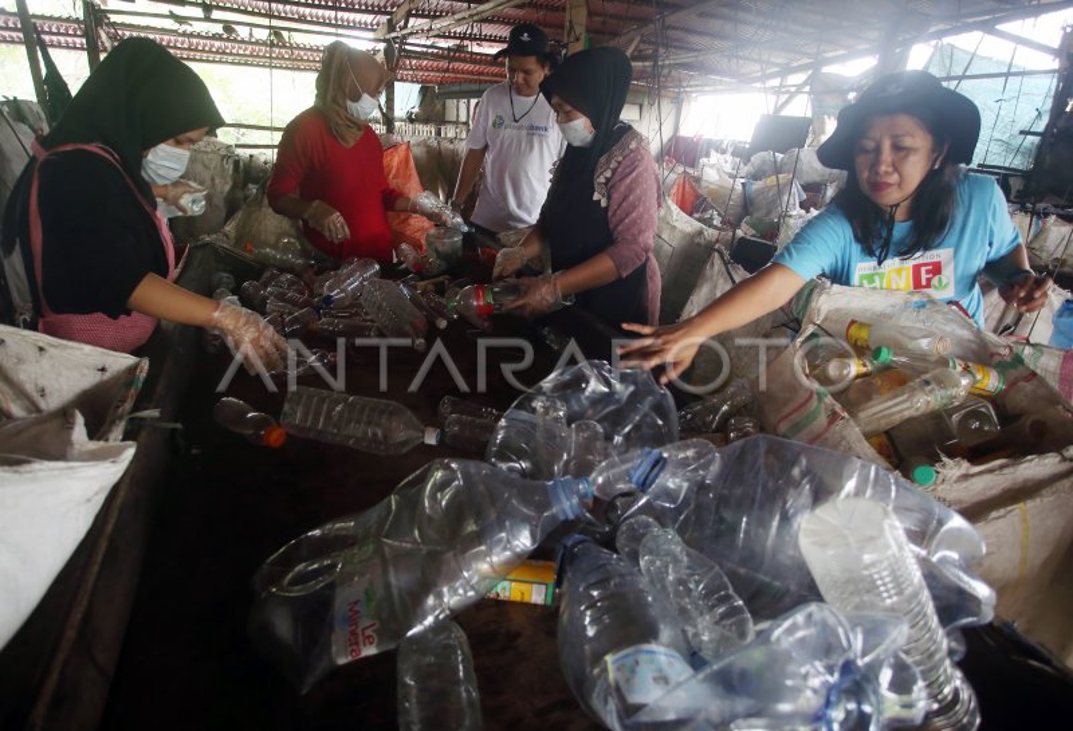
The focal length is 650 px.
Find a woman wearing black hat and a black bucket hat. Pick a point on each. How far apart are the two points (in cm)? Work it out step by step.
Woman wearing black hat: at (884, 220), depth: about 129.4 cm
Black bucket hat: at (906, 102), depth: about 119.6 cm
Offset across the image: about 19.4 cm
Depth offset = 129.4 - 119.6 = 9.8 cm
Total distance = sqrt(offset across the image^2 + depth offset^2) = sqrt(19.4^2 + 9.8^2) = 21.7 cm
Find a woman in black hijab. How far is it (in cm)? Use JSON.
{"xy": [594, 200], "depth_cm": 156.5}
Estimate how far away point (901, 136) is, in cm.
120.0
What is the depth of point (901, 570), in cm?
76.3
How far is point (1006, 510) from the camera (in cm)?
94.7
